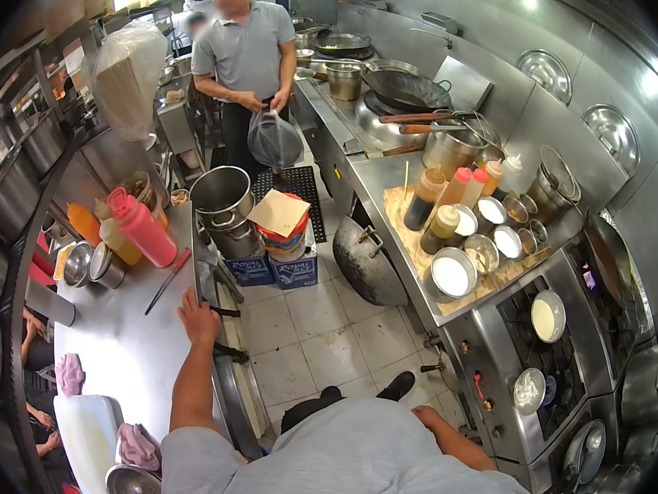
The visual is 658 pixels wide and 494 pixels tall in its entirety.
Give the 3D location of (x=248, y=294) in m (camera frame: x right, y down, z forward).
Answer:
(-0.492, 0.287, 1.471)

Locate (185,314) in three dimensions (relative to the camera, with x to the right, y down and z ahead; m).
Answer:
(-0.352, 0.163, 0.535)

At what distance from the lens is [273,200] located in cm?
104.4

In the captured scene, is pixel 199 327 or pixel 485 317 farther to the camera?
pixel 485 317

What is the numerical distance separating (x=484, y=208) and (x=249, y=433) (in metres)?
1.080

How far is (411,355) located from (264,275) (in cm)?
94.2

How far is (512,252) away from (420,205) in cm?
34.3

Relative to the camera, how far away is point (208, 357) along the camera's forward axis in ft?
1.472

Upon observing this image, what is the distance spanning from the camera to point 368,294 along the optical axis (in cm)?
110.9

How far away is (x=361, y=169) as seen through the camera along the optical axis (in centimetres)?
89.0

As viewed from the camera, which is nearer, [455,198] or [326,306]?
[455,198]

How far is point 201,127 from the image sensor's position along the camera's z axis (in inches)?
76.76

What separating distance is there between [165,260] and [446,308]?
2.574ft

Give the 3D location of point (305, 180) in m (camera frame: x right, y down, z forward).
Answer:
(-0.185, -0.531, 1.972)

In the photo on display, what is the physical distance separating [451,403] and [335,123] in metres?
1.565

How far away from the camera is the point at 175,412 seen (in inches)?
10.90

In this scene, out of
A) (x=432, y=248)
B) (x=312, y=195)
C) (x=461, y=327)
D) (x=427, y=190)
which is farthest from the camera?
(x=312, y=195)

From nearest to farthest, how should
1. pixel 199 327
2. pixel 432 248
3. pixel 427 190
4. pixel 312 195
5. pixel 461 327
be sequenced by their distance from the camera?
pixel 199 327, pixel 427 190, pixel 432 248, pixel 461 327, pixel 312 195

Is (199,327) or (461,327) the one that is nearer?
(199,327)

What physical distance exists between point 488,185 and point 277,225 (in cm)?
80.5

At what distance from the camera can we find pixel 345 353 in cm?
129.0

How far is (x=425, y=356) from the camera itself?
4.121 feet

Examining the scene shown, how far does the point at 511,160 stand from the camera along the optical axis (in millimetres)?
650
